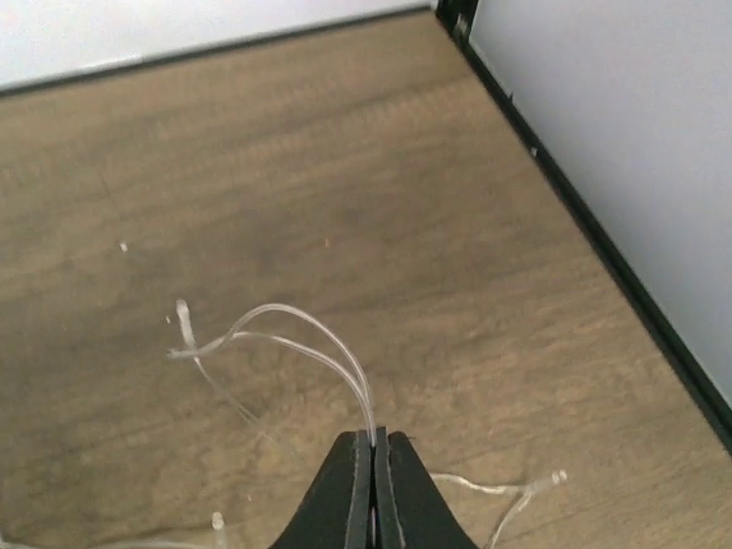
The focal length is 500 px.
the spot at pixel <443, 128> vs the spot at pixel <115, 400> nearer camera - the spot at pixel <115, 400>
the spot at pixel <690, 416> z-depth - 290 mm
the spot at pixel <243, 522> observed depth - 252 mm
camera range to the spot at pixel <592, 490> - 268 mm
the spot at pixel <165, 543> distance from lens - 246 mm
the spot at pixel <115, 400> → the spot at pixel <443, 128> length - 299 mm
